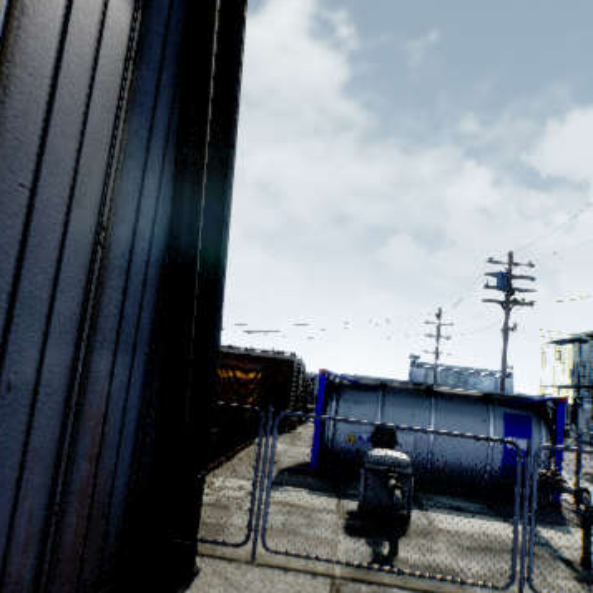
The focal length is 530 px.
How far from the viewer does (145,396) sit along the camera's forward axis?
15.2 feet

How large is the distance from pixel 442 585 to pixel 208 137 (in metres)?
6.89

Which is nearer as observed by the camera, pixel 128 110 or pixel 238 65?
pixel 128 110

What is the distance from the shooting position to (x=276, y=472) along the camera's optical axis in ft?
48.8

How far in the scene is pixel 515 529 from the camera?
747 cm

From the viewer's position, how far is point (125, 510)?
445 cm

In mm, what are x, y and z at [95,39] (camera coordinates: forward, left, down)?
(3245, 1231, -1571)

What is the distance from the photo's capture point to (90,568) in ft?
12.7

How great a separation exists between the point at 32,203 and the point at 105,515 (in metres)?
2.53

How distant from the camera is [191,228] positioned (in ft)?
17.6

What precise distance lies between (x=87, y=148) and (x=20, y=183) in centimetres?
70

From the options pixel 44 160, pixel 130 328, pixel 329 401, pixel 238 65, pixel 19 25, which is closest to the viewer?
pixel 19 25

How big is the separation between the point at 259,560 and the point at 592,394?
153ft

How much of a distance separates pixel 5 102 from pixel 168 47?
7.35ft

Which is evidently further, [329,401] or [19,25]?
[329,401]

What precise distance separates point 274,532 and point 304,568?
65.9 inches

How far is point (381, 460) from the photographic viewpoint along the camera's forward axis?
1087 centimetres

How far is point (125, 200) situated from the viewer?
3.87 meters

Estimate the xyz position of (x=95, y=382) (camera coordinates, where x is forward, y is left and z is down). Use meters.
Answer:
(3.68, 1.41, 0.61)

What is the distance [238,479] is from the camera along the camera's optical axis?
524 inches

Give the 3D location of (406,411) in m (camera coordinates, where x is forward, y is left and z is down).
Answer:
(15.37, -3.15, 3.32)

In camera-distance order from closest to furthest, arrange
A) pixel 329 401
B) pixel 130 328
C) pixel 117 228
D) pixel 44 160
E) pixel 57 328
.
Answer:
1. pixel 44 160
2. pixel 57 328
3. pixel 117 228
4. pixel 130 328
5. pixel 329 401

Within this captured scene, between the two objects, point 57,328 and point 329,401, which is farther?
point 329,401
